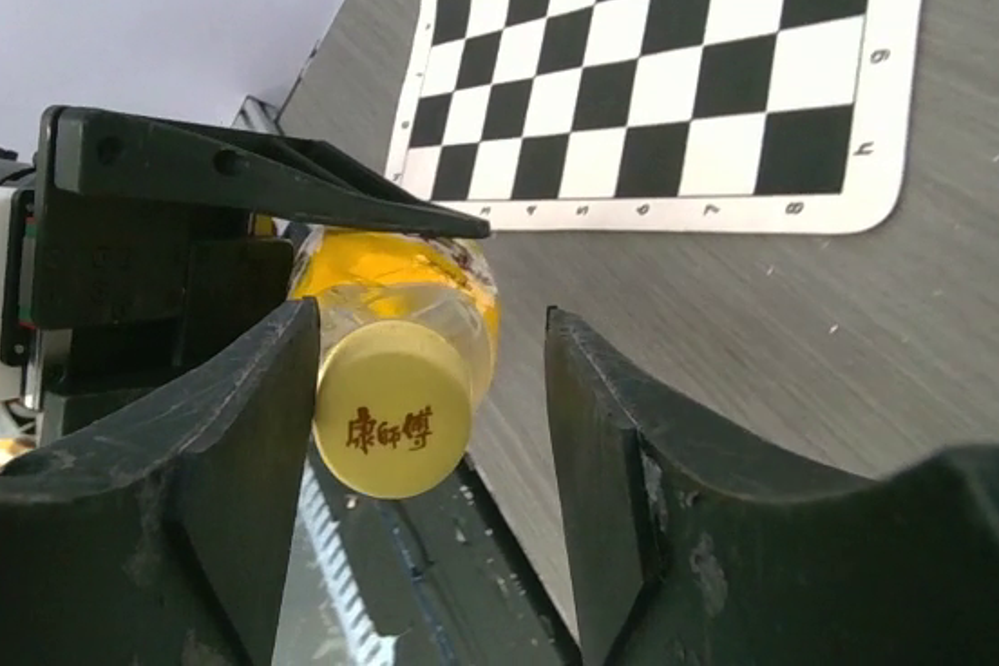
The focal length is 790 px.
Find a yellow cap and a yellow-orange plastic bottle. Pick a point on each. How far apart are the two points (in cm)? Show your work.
Yellow cap: pixel (393, 399), depth ≈ 14.7 cm
Yellow-orange plastic bottle: pixel (404, 290), depth ≈ 19.4 cm
Gap across the image ≈ 1.7 cm
Depth gap = 19.4 − 14.7 = 4.7 cm
Distance = √(gap across the image² + depth gap²) = √(1.7² + 4.7²) = 5.0 cm
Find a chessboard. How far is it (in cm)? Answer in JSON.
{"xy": [661, 69], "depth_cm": 38.0}
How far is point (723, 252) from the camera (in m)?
0.33
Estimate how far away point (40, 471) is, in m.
0.07
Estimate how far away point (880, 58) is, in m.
0.30
